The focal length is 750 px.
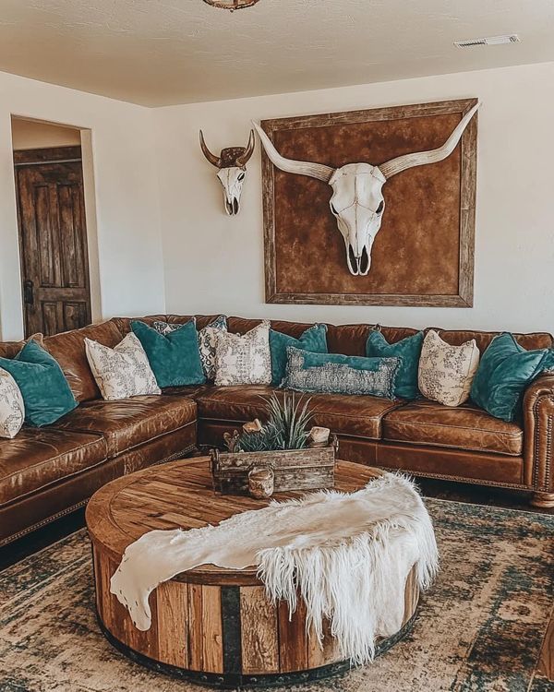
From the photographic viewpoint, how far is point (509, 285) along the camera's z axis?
519 centimetres

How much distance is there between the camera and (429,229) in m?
5.39

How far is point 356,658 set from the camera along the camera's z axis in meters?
2.53

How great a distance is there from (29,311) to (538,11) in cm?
530

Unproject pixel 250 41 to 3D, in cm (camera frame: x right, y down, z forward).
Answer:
(-15, -175, 432)

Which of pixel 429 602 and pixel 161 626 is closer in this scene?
pixel 161 626

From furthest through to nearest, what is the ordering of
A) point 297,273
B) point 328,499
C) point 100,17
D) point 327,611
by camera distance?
point 297,273 > point 100,17 > point 328,499 > point 327,611

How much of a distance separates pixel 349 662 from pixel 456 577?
33.6 inches

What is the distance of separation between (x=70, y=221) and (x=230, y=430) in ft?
10.3

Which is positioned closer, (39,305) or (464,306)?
(464,306)

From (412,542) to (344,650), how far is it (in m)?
0.44

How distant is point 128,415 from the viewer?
444cm

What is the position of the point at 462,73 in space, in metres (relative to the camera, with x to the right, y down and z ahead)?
(1.27, -1.87, 5.15)

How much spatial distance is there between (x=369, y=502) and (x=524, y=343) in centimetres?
224

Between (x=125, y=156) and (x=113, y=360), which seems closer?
(x=113, y=360)

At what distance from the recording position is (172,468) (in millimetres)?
3461

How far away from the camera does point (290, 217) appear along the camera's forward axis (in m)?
5.87

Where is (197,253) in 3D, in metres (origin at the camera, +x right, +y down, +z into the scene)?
(-0.67, -0.78, 6.34)

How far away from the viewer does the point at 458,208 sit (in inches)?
208

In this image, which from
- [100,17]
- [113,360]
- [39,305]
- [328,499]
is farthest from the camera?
[39,305]

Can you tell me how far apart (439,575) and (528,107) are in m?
3.28

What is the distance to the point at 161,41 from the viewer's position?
429 cm

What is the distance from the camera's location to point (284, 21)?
3.95 m
